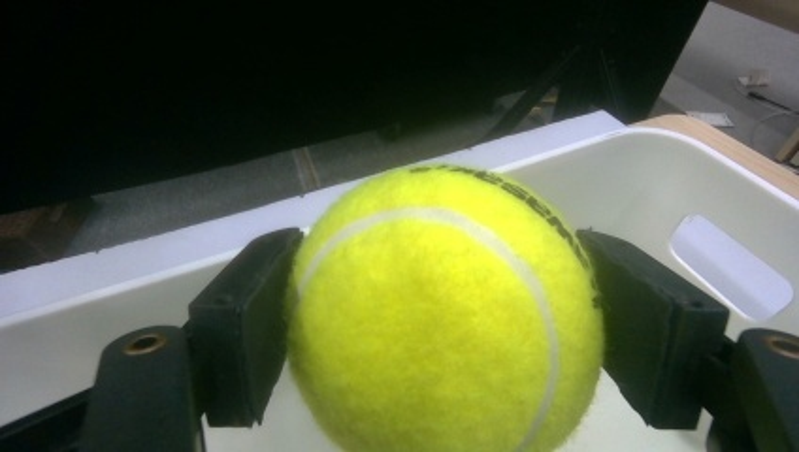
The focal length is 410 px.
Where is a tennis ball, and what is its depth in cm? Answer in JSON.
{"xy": [445, 315], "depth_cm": 6.5}
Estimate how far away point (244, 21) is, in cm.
86.7
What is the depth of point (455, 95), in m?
1.235
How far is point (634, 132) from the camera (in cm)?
15.4
